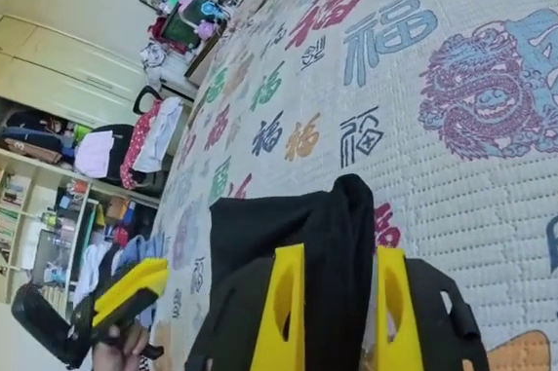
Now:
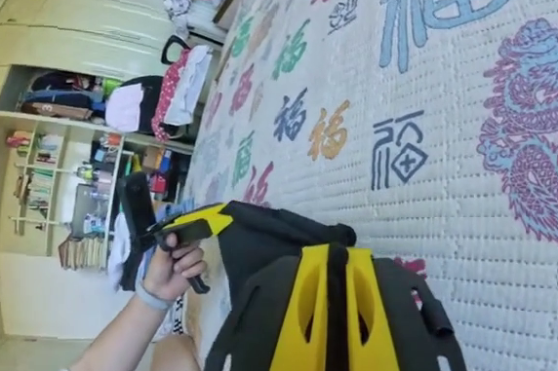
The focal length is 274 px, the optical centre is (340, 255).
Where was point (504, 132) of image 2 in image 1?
[436, 105]
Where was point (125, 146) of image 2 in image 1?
[90, 194]
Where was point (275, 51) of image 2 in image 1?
[252, 89]
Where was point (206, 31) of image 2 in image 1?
[177, 86]
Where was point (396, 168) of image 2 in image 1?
[360, 148]
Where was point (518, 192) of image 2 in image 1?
[450, 136]
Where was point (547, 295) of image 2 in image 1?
[488, 194]
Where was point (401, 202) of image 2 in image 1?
[365, 168]
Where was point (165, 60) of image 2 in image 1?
[137, 110]
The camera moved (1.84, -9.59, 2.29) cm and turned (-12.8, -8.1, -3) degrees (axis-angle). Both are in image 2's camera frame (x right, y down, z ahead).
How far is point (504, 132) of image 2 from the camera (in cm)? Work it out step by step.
Match in image 1: (436, 105)
Lens distortion: too large to triangulate
Depth by eye ≈ 14.6 cm
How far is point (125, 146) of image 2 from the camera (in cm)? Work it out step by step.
Match in image 1: (90, 194)
Lens distortion: too large to triangulate
Depth by eye ≈ 186.2 cm
